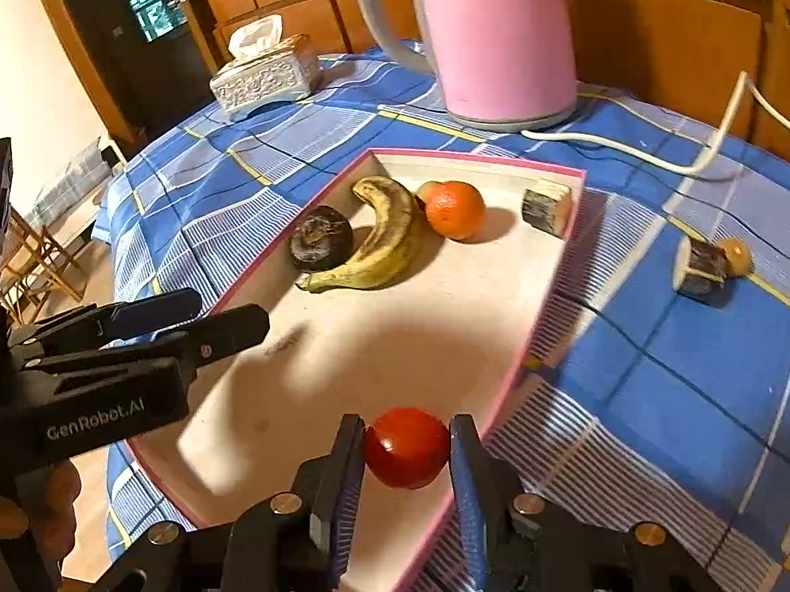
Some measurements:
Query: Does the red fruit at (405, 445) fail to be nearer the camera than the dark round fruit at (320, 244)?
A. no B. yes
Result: A
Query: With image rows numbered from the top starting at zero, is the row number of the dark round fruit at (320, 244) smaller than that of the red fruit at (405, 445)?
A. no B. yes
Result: B
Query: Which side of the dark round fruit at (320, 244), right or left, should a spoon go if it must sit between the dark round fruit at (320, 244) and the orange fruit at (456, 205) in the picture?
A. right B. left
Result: A
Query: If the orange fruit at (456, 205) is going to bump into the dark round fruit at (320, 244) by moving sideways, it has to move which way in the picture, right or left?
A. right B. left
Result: B
